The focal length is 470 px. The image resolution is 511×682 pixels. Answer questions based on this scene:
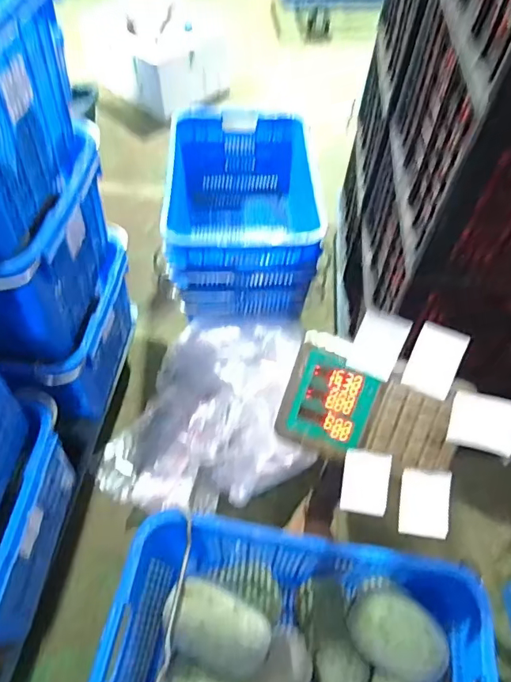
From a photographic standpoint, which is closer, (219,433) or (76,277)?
(76,277)

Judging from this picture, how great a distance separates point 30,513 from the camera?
0.82m

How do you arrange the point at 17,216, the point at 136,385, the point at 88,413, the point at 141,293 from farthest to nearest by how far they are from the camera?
the point at 141,293 > the point at 136,385 > the point at 88,413 > the point at 17,216

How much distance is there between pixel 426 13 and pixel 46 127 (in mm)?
692

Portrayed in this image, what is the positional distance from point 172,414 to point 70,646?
22.51 inches

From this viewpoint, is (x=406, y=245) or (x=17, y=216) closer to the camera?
(x=17, y=216)

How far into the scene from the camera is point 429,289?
787 mm

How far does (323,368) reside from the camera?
655 mm

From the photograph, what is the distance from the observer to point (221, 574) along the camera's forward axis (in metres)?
0.91

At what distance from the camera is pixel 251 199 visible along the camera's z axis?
1.61m

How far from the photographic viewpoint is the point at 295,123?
1.47 metres

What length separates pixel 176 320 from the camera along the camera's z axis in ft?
5.02

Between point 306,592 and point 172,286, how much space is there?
2.611 feet

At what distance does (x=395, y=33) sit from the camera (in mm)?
1084

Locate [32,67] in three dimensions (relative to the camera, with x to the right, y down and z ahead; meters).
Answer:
(-0.337, -0.413, 0.711)

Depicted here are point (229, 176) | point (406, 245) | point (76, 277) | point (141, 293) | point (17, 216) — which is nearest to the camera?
point (17, 216)

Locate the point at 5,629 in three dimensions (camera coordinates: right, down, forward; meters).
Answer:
(-0.421, 0.485, 0.791)

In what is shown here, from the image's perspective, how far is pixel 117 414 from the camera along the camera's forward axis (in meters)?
1.35

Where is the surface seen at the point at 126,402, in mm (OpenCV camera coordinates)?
(-377, 179, 1370)

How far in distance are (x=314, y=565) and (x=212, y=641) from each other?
253 millimetres

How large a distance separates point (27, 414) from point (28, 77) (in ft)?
1.91

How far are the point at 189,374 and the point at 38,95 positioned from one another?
74.4cm

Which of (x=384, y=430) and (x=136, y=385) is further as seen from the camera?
(x=136, y=385)
